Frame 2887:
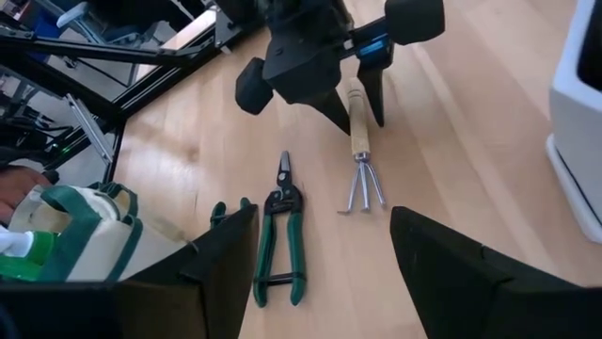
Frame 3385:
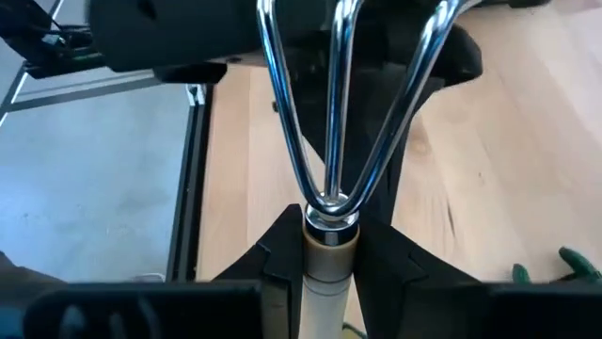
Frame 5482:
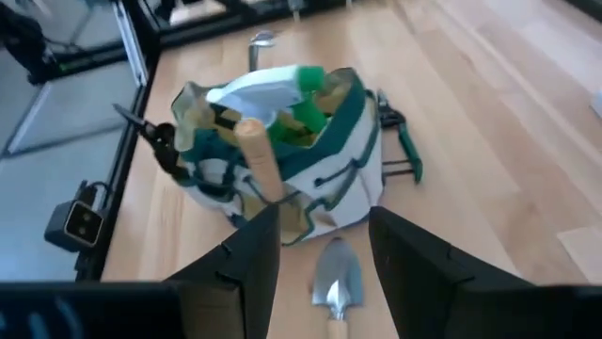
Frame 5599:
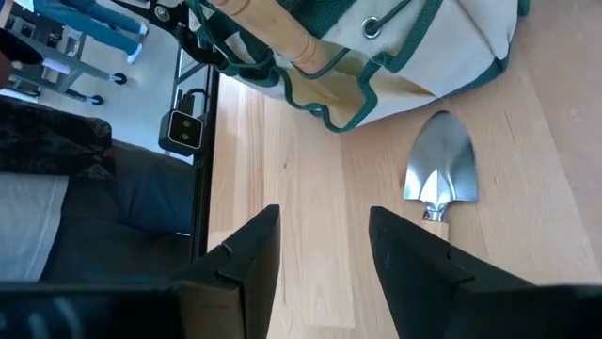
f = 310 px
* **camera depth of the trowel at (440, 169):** 21.1 centimeters
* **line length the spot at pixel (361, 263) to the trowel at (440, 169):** 9.0 centimeters
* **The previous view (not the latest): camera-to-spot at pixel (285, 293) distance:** 29.7 centimeters
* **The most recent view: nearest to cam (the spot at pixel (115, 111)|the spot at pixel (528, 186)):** the spot at pixel (528, 186)
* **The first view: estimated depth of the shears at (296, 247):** 28.9 centimeters
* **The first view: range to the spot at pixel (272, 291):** 29.5 centimeters
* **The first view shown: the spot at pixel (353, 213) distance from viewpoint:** 28.6 centimeters
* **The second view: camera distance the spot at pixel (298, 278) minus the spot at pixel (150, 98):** -153.8 centimeters
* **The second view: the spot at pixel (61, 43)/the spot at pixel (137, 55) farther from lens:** the spot at pixel (61, 43)
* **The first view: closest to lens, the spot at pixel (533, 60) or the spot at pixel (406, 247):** the spot at pixel (406, 247)
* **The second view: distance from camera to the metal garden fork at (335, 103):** 7.1 centimeters
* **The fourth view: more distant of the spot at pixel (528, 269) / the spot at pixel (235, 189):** the spot at pixel (235, 189)
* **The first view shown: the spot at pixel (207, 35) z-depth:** 57.7 centimeters
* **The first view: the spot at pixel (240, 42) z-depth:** 53.3 centimeters
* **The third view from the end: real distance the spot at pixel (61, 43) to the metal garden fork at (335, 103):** 54.2 centimeters
